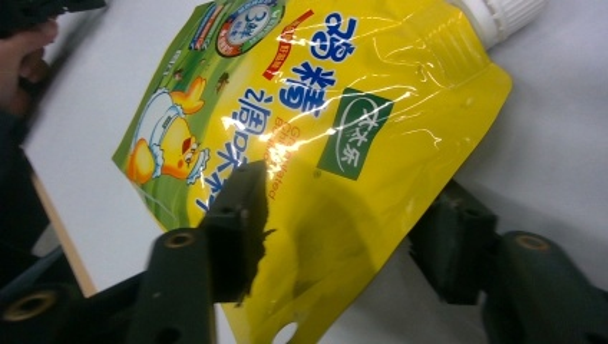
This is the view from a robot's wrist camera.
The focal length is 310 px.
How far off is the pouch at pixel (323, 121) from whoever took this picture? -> 119 mm.
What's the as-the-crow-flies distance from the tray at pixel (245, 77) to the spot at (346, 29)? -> No tray in view, so I can't say.
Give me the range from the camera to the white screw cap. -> 99 mm.
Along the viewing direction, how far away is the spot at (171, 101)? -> 173 mm.
